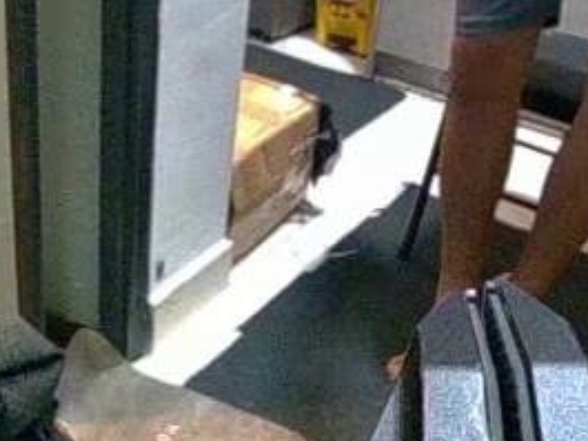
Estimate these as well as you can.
Distance of the point at column 522, row 34 from the lens? Roughly is fine.

113 centimeters

Distance of the point at column 114, row 98 from the lens? Roughly is fine.

105 centimeters

Distance of the point at column 158, row 368 from the lens? Roughly is fine.

120 centimeters

Distance of the point at column 154, row 439 from the lens? Roughly is fine.

109 centimeters

Distance of the point at column 535, row 320 from the lens? Roughly is fine.

9 centimeters

Distance of the point at column 216, row 424 from the lens? Roughly is fine.

113 centimeters

How far away from the viewer does the point at column 582, row 218 sit? Roughly is fine.

113 centimeters

How far would I have to move to get from the point at column 158, row 368 to the point at column 582, row 218 in a straight line? Roughly is fine.

59 centimeters

